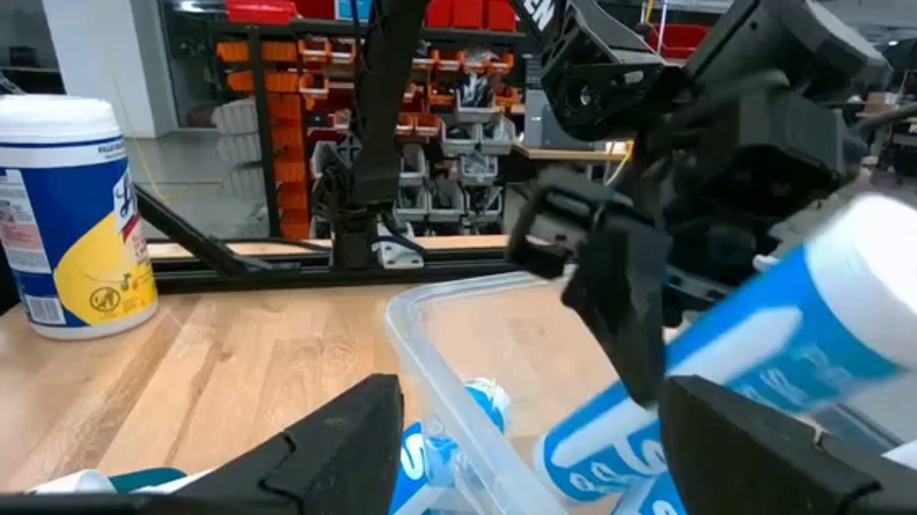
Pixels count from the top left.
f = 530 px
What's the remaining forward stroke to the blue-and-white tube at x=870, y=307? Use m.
I'd say 0.040 meters.

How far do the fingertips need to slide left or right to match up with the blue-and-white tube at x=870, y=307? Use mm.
Looks like 98 millimeters to the right.

